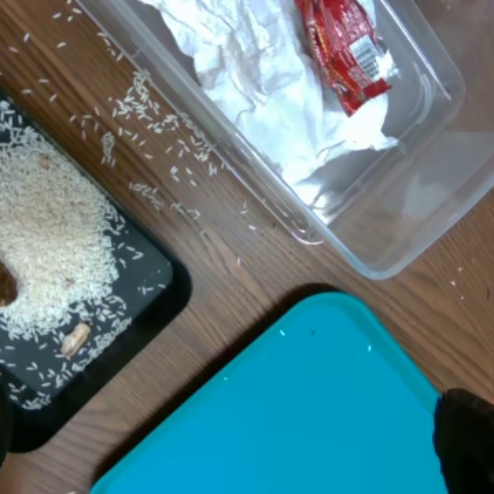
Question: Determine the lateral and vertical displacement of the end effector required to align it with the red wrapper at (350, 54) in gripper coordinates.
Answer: right: 0.087 metres / up: 0.058 metres

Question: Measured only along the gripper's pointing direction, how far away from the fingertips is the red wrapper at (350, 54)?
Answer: ~0.272 metres

